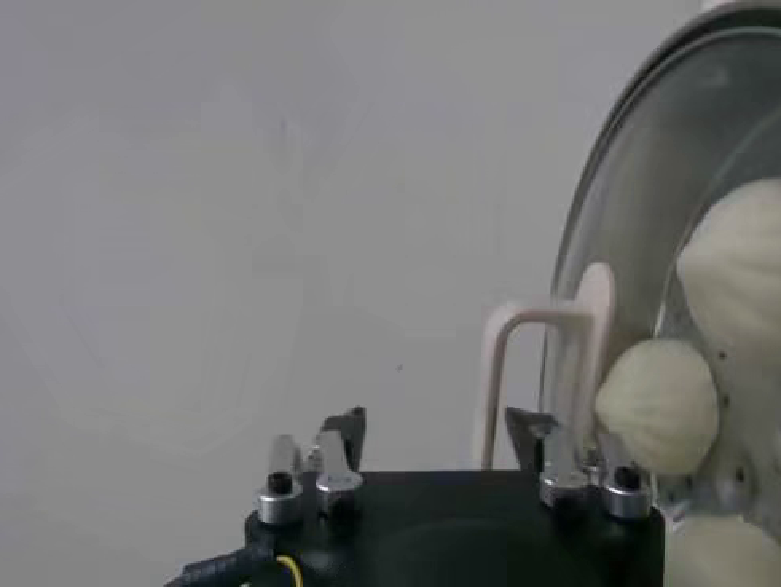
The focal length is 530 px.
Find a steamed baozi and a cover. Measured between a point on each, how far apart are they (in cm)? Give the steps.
Steamed baozi: pixel (775, 271), depth ≈ 19.1 cm
Cover: pixel (631, 208), depth ≈ 30.1 cm
Difference across the image ≈ 4.3 cm
Depth difference = 30.1 − 19.1 = 11.0 cm
Straight-line distance = √(difference across the image² + depth difference²) = √(4.3² + 11.0²) = 11.8 cm
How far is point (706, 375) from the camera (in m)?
0.268
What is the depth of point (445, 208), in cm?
51.2
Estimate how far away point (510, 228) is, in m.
0.514
